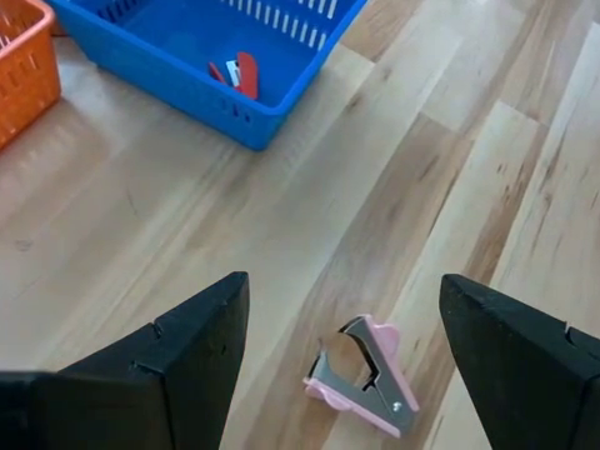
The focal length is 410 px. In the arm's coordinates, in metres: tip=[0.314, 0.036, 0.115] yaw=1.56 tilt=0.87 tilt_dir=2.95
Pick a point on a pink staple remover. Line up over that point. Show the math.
Pink staple remover: at (394, 408)
Spot straight below the gripper: (287, 370)
Offset right in the picture ≈ 0.051 m
Offset up in the picture ≈ -0.018 m
Picture right, in the arm's axes = (cos(yaw), sin(yaw)) = (cos(1.56), sin(1.56)) = (0.011, 1.000)
Picture up, in the arm's axes = (-sin(yaw), cos(yaw)) = (-1.000, 0.011)
Move = offset right · picture right + offset up · picture up = 0.051 · (0.011, 1.000) + (-0.018) · (-1.000, 0.011) = (0.019, 0.051) m
New position = tip + move = (0.314, 0.036) + (0.019, 0.051) = (0.333, 0.087) m
Distance to move = √(0.019² + 0.051²) = 0.054 m
Lined up already (within 0.02 m)? 0.054 ≥ 0.02, so no
